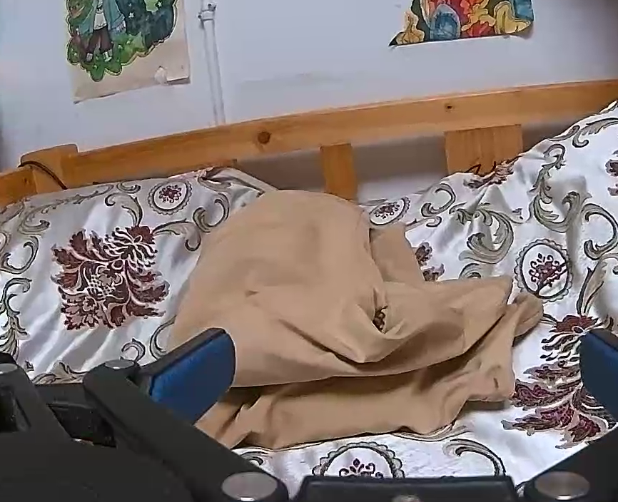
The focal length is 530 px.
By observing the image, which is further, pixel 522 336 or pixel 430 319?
pixel 522 336

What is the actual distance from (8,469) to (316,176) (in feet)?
2.646

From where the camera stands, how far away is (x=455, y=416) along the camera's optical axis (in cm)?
37.3

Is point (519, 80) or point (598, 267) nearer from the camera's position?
point (598, 267)

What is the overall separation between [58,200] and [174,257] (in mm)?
224

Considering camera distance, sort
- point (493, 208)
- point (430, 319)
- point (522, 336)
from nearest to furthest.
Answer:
point (430, 319) < point (522, 336) < point (493, 208)

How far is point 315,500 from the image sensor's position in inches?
2.25

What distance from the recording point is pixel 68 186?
2.952 ft

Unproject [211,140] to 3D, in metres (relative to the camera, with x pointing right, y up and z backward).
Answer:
(-0.162, 0.176, -0.848)

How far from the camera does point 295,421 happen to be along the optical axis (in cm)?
38.7

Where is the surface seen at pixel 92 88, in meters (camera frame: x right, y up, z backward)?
(-0.428, 0.298, -0.932)

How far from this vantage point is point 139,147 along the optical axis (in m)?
0.874

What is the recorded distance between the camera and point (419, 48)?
806mm

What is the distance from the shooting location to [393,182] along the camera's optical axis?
83.1 centimetres

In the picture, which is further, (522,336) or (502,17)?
(502,17)

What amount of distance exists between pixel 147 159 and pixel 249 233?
1.380 ft

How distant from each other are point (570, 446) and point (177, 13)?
883 mm

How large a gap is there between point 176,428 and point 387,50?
0.835m

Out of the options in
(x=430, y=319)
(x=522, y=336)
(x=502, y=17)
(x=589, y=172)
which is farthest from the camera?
(x=502, y=17)

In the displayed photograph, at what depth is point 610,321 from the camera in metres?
0.409

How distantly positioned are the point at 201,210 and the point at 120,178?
21.3 centimetres

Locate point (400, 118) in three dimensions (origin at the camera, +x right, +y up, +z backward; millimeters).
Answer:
(136, 200, -779)

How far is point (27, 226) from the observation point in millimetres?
681
